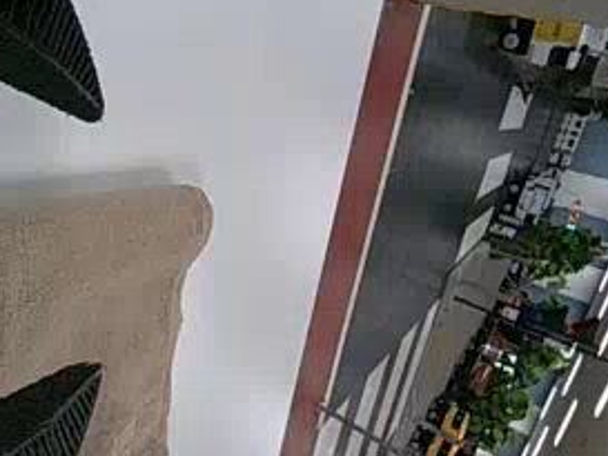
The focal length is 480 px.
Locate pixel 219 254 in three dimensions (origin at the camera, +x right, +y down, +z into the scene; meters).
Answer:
(-0.080, 0.026, 0.456)

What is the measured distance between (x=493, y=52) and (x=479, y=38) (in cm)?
63.0

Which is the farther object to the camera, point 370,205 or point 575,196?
point 575,196

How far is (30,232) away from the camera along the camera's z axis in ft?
0.84

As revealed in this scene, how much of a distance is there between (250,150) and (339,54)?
0.515ft

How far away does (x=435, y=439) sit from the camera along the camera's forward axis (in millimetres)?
8297

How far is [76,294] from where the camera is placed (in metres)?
0.29

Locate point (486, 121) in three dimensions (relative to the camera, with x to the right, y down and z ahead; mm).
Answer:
(2052, -1202, 5492)

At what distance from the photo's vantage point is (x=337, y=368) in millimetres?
3904

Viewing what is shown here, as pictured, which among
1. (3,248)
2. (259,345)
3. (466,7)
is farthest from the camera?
(466,7)

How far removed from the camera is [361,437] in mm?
5295

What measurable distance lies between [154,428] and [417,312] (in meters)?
5.56

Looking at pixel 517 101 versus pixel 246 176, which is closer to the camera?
pixel 246 176

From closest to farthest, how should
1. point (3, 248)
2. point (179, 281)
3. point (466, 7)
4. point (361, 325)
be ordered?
1. point (3, 248)
2. point (179, 281)
3. point (466, 7)
4. point (361, 325)

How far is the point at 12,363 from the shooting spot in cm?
27.0

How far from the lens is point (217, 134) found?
0.40 meters

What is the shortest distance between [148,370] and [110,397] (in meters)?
0.04

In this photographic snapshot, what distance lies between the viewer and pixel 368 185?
3.16 meters

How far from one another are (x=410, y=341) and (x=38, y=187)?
596.5 cm

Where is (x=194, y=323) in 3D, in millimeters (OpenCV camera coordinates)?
(-105, 92, 459)

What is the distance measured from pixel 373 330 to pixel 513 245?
5.06 meters

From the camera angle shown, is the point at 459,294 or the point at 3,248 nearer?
the point at 3,248

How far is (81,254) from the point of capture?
284 millimetres
